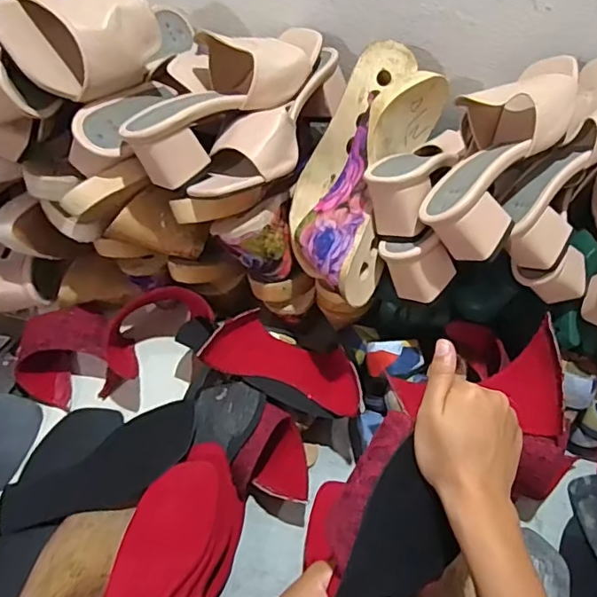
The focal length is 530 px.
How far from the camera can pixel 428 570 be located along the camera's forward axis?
0.36 m

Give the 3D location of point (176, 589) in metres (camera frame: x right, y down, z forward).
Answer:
(-0.096, 0.239, 0.464)

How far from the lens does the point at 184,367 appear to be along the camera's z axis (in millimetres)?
655

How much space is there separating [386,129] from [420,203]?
100 millimetres

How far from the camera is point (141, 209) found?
0.55 metres

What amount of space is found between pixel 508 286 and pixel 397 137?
0.620 ft

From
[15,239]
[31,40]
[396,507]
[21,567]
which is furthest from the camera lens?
[15,239]

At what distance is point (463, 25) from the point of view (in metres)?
0.54

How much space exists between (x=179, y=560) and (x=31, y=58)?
1.412ft

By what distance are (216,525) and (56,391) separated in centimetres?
25.6

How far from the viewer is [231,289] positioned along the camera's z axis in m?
0.61

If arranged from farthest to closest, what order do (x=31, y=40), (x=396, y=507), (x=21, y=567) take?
1. (x=21, y=567)
2. (x=31, y=40)
3. (x=396, y=507)

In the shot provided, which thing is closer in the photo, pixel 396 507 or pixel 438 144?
pixel 396 507

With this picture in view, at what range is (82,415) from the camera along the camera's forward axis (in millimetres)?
622

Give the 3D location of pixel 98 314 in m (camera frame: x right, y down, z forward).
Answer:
(-0.225, 0.017, 0.657)

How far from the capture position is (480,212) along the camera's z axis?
42.3cm

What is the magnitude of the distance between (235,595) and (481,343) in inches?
14.10

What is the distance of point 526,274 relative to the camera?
0.49m

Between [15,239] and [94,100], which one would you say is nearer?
[94,100]

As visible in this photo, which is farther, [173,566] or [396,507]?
[173,566]

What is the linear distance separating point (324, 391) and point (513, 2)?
44.5cm

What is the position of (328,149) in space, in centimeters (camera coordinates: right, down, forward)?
(3.5, -15.8, 56.3)

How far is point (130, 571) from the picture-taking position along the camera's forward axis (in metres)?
0.47
